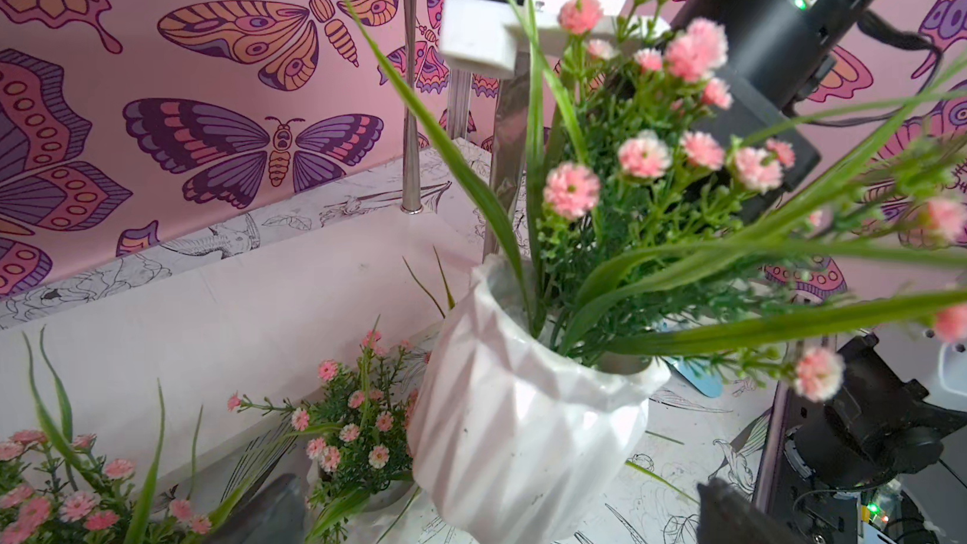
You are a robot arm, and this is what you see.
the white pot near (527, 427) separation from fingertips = 3 centimetres
